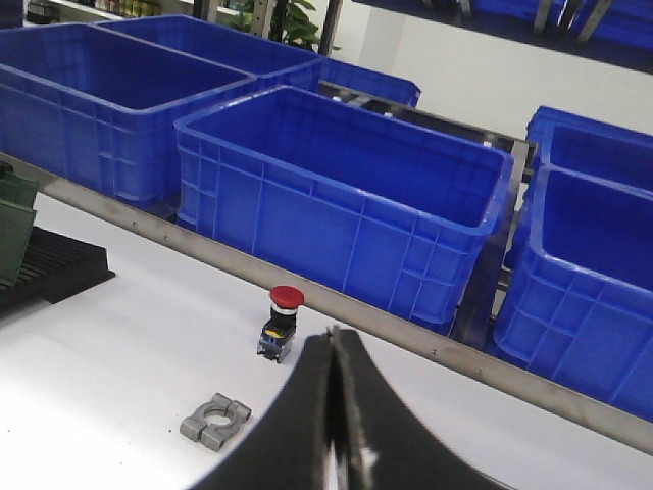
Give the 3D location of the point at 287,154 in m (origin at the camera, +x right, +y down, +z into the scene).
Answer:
(-0.068, -0.147, 0.940)

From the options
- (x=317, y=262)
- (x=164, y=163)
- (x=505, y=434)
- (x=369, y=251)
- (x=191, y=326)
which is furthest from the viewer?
(x=164, y=163)

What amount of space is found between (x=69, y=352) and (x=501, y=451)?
43.7cm

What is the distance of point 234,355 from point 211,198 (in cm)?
23.5

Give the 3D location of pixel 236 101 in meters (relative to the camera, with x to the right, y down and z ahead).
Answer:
(-0.136, -0.206, 0.787)

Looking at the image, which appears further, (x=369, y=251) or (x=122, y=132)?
(x=122, y=132)

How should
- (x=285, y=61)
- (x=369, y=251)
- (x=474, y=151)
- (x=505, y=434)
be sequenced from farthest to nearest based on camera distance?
(x=285, y=61)
(x=474, y=151)
(x=369, y=251)
(x=505, y=434)

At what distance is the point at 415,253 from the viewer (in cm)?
59.3

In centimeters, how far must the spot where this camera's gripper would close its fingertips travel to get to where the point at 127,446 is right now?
36.5

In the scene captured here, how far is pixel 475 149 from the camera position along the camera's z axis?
2.672 ft

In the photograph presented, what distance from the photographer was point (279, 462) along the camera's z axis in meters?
0.067

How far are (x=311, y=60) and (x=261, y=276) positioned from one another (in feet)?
2.134

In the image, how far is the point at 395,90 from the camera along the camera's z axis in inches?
86.85

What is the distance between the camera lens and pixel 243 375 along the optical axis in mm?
521

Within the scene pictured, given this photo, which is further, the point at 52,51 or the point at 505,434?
the point at 52,51

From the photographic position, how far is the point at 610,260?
80.2cm

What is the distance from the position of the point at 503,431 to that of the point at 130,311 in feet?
1.410

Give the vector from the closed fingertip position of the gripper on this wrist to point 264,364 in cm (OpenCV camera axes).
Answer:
(-6.6, 11.0, 42.8)

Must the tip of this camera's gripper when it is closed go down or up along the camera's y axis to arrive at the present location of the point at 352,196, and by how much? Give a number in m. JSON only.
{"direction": "up", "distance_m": 0.076}

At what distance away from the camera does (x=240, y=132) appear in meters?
0.813

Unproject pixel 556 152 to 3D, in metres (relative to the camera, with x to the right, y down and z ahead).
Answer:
(0.485, -0.168, 1.053)

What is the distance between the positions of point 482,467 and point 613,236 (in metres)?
0.481

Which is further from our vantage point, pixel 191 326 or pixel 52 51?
pixel 52 51

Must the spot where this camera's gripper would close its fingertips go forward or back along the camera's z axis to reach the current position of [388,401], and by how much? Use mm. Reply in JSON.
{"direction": "back", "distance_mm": 34}

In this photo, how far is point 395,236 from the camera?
0.594 m

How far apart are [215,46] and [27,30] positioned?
0.450 metres

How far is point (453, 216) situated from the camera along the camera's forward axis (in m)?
0.866
